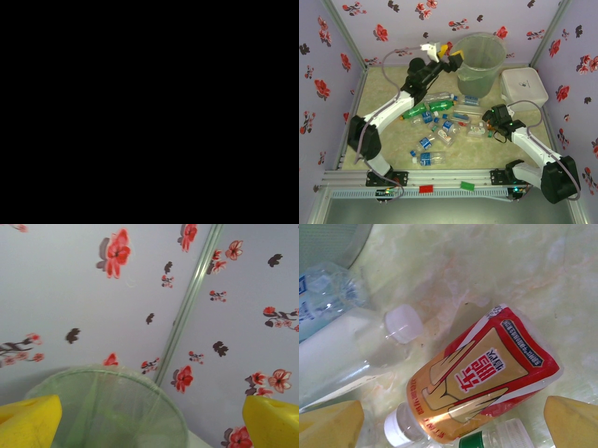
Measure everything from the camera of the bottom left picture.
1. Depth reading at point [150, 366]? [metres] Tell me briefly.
Seen from the camera, point [150, 366] lies at a depth of 0.743 metres.
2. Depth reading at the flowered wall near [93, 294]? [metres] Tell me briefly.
Seen from the camera, the flowered wall near [93, 294] lies at a depth of 0.447 metres.
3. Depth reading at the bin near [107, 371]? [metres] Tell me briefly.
Seen from the camera, the bin near [107, 371] lies at a depth of 0.423 metres.
